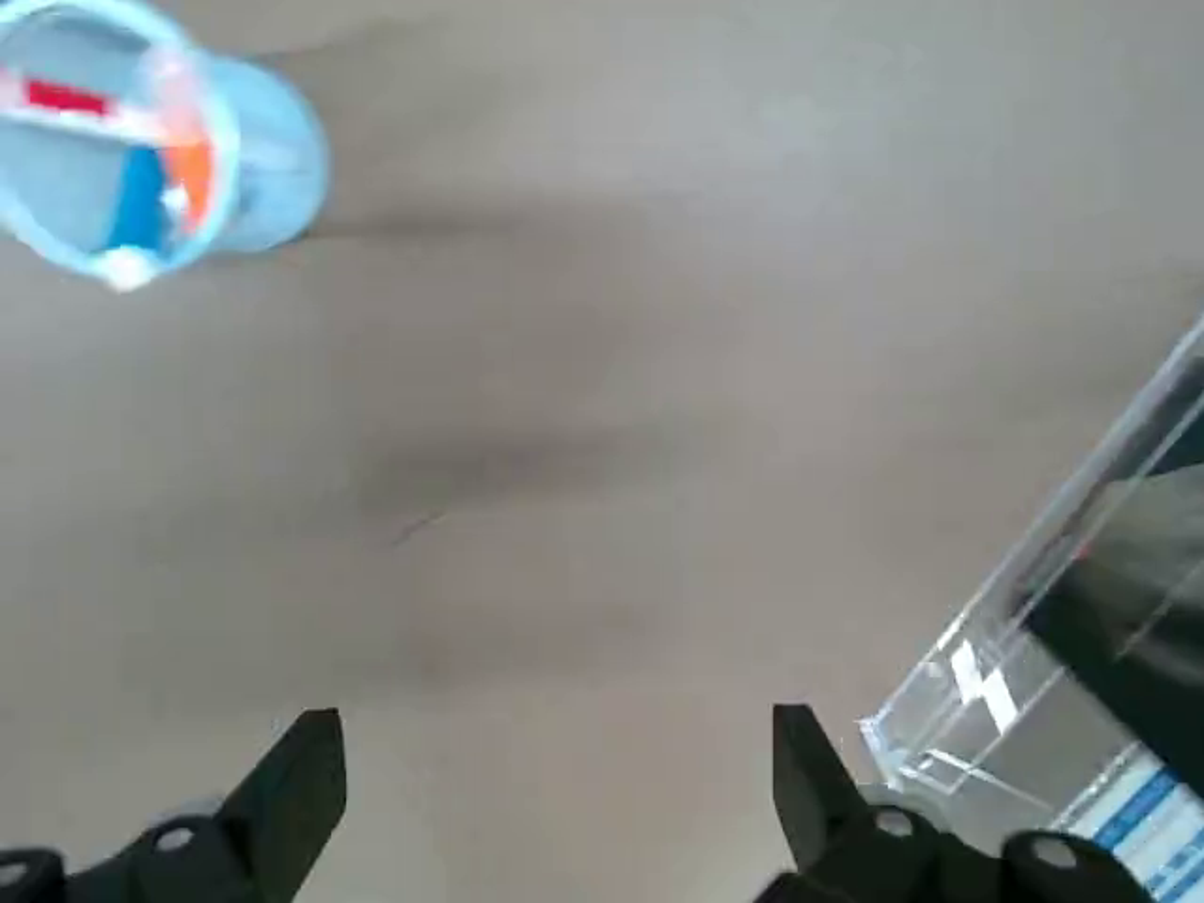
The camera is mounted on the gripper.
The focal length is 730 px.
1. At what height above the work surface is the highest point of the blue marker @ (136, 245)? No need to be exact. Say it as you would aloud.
Twelve centimetres
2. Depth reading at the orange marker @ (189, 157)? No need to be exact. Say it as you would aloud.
Twenty-seven centimetres
